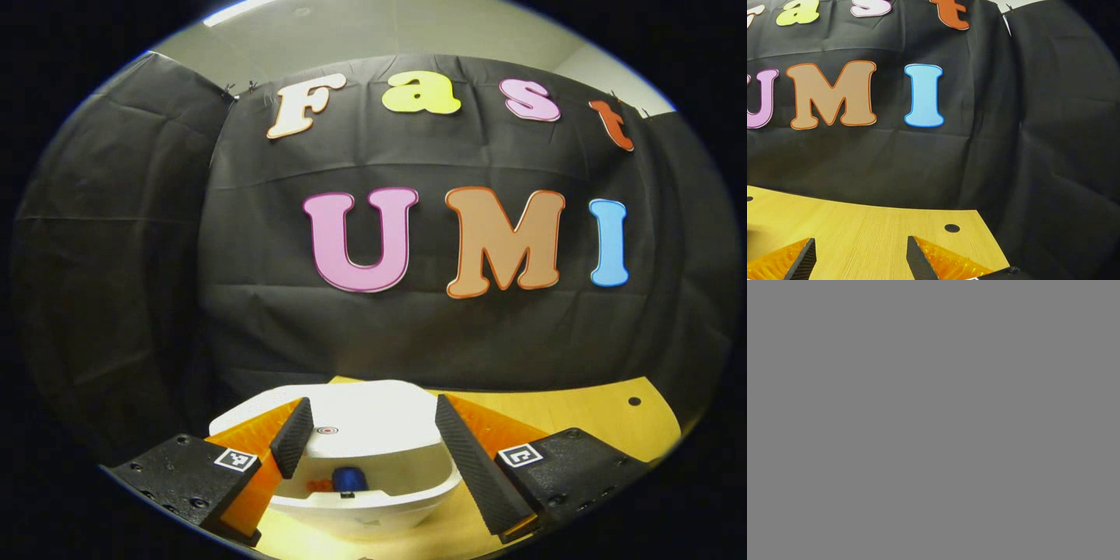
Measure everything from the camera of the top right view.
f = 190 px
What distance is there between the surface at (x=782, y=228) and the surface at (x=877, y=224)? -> Measured in 3D, the distance from the surface at (x=782, y=228) to the surface at (x=877, y=224) is 30.6 cm.
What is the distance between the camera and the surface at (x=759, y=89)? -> The scene depth at the surface at (x=759, y=89) is 57.5 cm.
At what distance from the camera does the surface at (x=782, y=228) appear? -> The distance from the camera to the surface at (x=782, y=228) is 37.6 cm.
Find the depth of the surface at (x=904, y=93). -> Relative to the camera, the surface at (x=904, y=93) sits at a depth of 73.7 cm.
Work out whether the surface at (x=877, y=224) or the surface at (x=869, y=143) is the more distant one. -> Out of the surface at (x=877, y=224) and the surface at (x=869, y=143), the one further from the camera is the surface at (x=869, y=143).
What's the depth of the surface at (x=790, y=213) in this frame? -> The surface at (x=790, y=213) has a depth from the camera of 47.4 cm.
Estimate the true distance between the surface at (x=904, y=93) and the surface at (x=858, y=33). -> The real-world distance between the surface at (x=904, y=93) and the surface at (x=858, y=33) is approximately 35.9 cm.
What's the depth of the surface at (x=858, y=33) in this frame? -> Along the camera's viewing axis, the surface at (x=858, y=33) is 67.5 cm out.
